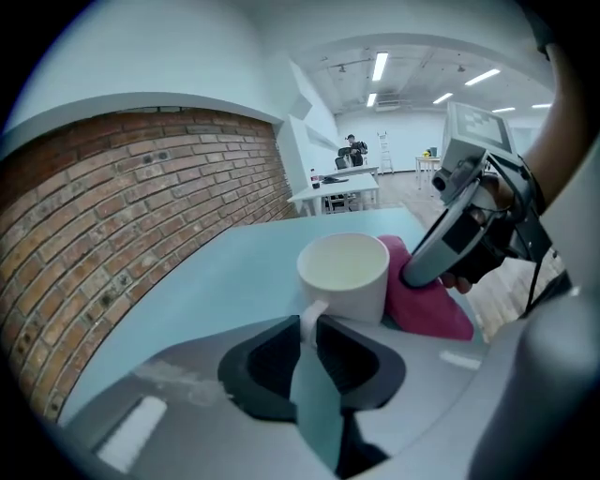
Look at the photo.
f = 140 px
**Figure out whether point (x=415, y=139) or point (x=257, y=257) is nearer the camera. Reply in plain English.**
Looking at point (x=257, y=257) and point (x=415, y=139), what sits nearer the lens is point (x=257, y=257).

**Point (x=343, y=161) nearer to the lens than point (x=383, y=161)? Yes or no?**
Yes

**I need the actual distance from point (x=257, y=257) to point (x=383, y=161), not the on-screen one. Reply in plain English.**
The vector from point (x=257, y=257) to point (x=383, y=161) has a length of 5.25 metres.

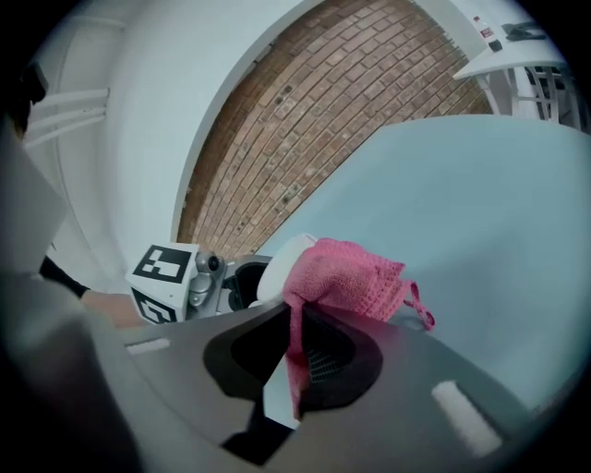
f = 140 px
**Figure out whether point (x=199, y=175) or point (x=191, y=297) is nearer the camera. Reply in plain English.**
Looking at point (x=191, y=297) and point (x=199, y=175), what sits nearer the lens is point (x=191, y=297).

**Point (x=234, y=236) nearer to the lens than point (x=335, y=297)? Yes or no?**
No

**I need the actual distance from the pink cloth at (x=345, y=278) to point (x=234, y=236), not the on-screen one. Reply in plain English.**
The vector from the pink cloth at (x=345, y=278) to point (x=234, y=236) has a length of 1.03 metres.

